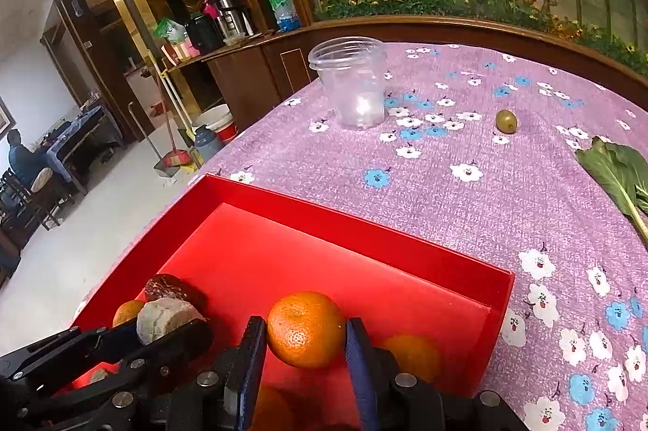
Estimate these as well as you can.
If arms enter from the left and right edges of the photo and the nearer arm always does the grasp, should the left arm take the wrinkled red date?
[1] no
[2] yes
[2]
In the camera image, which way should you not move to go from the small green fruit at x=506, y=121 toward the pale grey-beige cylindrical chunk, right or left?
[1] right
[2] left
[1]
Consider two claims. First: the wrinkled red date is farther from the lens than the orange at x=304, y=329. Second: the orange at x=304, y=329 is farther from the lens than the wrinkled red date. Which one is wrong, the first claim or the second claim?
[1] the second claim
[2] the first claim
[1]
Compared with the right side of the image, does the left side show more or less of the pale grey-beige cylindrical chunk?
[1] more
[2] less
[1]
Is a leftward sweep from the image centre the one that risks meeting the wrinkled red date?
[1] yes
[2] no
[1]
If the image were wrongly displayed as its mirror image, which way would one look from the orange at x=304, y=329 to find the small green fruit at x=506, y=121, right or left?
[1] left
[2] right
[1]
